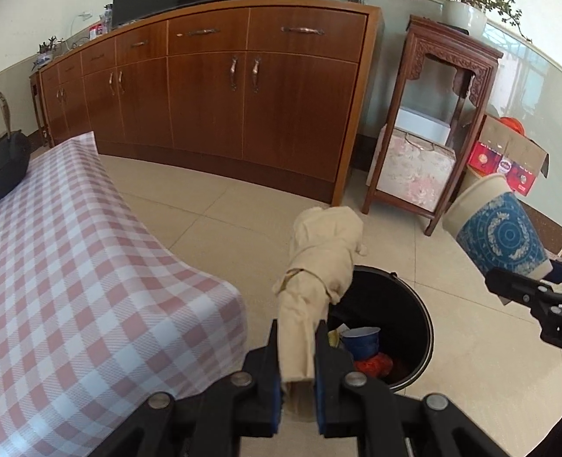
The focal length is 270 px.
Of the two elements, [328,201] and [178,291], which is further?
[328,201]

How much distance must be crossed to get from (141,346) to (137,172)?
1.301 meters

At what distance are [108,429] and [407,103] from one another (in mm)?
1356

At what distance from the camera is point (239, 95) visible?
0.890 metres

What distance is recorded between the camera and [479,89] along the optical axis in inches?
22.62

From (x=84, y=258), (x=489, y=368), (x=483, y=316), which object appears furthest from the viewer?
(x=483, y=316)

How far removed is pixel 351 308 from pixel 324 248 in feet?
1.461

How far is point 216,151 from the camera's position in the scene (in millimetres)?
1081

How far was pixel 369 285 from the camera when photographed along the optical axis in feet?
1.585

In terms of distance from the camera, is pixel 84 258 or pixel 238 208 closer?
pixel 84 258

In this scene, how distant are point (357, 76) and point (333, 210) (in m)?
0.741

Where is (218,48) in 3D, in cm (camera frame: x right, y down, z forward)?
(-23.4, -66.7, 79.5)

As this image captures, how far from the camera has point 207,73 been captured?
0.870m

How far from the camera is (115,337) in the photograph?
125mm

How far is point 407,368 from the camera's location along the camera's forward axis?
371mm

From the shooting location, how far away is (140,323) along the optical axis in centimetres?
13.4

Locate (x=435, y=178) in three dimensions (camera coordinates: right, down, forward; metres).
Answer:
(0.554, -0.197, 0.837)

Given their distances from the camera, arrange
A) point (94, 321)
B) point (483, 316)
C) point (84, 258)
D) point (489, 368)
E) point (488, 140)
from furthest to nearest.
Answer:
1. point (488, 140)
2. point (483, 316)
3. point (489, 368)
4. point (84, 258)
5. point (94, 321)

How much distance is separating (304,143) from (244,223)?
35.6 centimetres

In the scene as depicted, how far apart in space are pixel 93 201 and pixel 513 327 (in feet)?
3.767

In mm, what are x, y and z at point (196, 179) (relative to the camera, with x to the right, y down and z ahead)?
(-377, -223, 1137)

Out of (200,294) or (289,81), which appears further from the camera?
(289,81)

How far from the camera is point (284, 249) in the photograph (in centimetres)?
83.9
